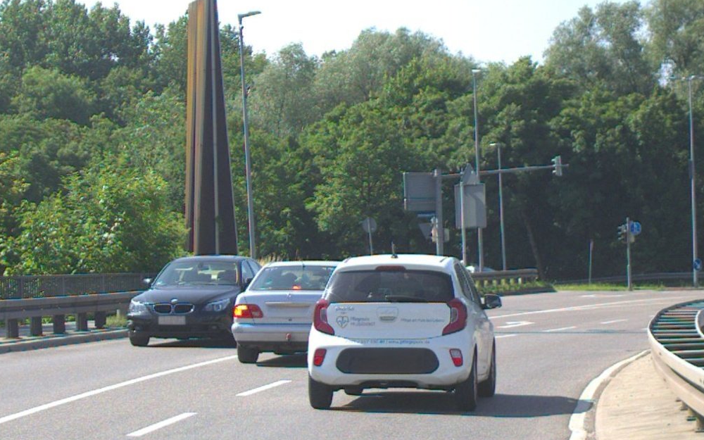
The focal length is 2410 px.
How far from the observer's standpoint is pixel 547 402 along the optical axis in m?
25.2

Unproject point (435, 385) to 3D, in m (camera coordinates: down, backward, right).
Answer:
(1.51, -22.20, 0.77)

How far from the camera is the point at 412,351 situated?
877 inches

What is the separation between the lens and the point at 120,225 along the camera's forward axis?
184 ft

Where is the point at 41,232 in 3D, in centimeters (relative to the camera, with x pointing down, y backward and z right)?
(30, -5723, -738)

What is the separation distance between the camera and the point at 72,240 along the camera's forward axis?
55.0 meters

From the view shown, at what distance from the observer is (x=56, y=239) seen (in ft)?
176

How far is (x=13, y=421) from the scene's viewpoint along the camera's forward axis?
21.6 meters

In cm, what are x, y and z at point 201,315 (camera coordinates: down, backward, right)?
(154, -3901, -244)

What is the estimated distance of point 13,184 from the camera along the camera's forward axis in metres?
59.0

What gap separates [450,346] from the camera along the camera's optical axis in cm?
2225

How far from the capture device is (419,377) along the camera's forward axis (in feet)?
72.8
